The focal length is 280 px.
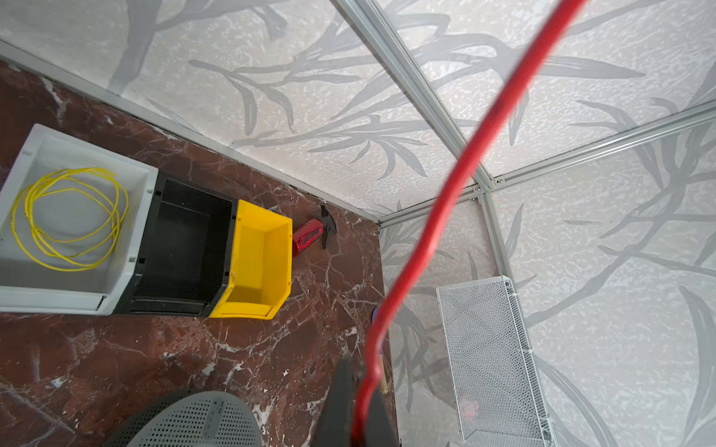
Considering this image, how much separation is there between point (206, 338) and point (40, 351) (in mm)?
186

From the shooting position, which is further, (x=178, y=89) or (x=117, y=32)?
(x=178, y=89)

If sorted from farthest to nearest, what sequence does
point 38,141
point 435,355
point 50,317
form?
point 435,355, point 50,317, point 38,141

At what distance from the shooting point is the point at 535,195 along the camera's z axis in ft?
2.58

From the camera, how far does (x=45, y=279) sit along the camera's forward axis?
12.88 inches

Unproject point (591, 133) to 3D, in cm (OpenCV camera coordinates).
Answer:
(57.0, -20.6, 67.5)

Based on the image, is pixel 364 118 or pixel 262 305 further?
pixel 364 118

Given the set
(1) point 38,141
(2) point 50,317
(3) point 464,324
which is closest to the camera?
(1) point 38,141

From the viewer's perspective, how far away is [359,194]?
34.74 inches

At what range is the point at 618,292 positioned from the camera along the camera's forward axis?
646 millimetres

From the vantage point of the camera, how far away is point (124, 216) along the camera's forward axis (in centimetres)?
39.4

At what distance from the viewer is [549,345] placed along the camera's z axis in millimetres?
703

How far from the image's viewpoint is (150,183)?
376 millimetres

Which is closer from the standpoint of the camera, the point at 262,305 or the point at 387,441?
the point at 387,441

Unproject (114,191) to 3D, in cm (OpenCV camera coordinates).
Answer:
(-34.0, -4.2, 38.3)

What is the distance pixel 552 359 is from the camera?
2.274 feet

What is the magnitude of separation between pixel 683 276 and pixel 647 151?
0.901 ft

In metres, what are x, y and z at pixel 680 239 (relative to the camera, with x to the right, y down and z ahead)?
(0.694, 0.031, 0.603)

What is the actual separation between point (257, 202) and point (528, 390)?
2.506ft

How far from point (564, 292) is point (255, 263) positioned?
746 mm

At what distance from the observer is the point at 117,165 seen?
35.6 centimetres

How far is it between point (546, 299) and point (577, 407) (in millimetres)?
224

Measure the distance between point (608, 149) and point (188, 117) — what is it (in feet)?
3.16
